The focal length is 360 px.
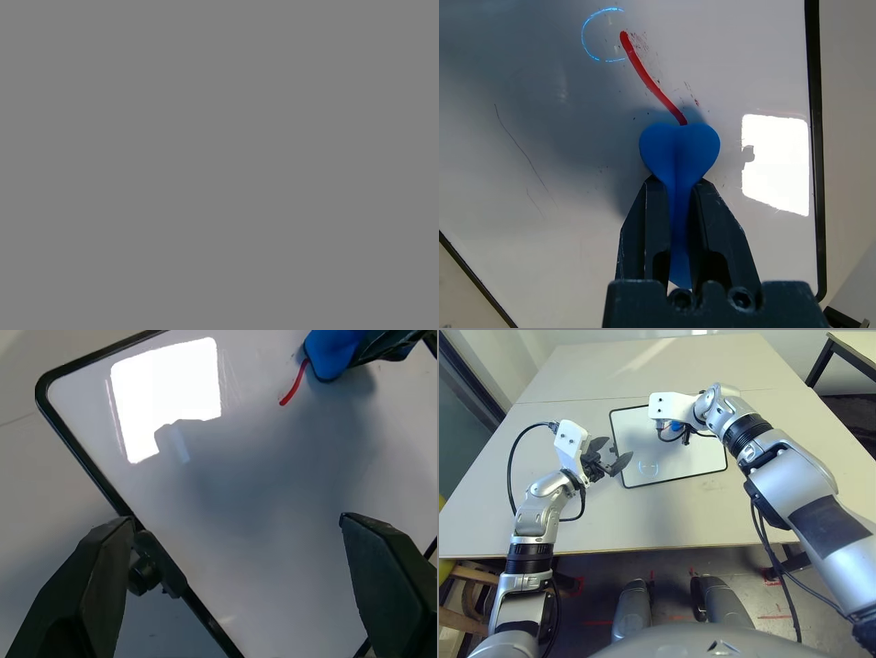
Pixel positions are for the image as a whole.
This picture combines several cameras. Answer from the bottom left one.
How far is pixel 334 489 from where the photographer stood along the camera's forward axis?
0.241m

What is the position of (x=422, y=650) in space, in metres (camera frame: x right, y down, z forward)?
(0.044, 0.034, 0.077)

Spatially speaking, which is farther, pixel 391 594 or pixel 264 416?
pixel 264 416

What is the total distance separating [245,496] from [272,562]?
0.042 m

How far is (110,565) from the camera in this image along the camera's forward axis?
3.75 inches

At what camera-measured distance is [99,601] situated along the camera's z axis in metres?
0.083

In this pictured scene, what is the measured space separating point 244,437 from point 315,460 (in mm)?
51

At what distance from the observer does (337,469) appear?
0.809ft

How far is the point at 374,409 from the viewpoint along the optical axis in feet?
0.899

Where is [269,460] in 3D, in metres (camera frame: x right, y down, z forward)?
(0.032, -0.021, 0.231)

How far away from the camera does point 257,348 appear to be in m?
0.250

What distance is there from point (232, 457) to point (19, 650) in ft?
0.572

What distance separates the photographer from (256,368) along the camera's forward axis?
0.808ft

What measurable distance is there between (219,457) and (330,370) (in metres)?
0.104

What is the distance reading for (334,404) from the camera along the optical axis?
0.859 feet

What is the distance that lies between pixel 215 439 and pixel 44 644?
0.566 feet

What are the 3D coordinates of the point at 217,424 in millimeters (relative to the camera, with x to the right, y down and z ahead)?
(0, -43, 227)

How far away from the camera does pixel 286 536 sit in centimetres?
21.9

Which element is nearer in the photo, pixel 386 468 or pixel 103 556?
pixel 103 556

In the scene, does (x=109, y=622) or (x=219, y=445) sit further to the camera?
(x=219, y=445)
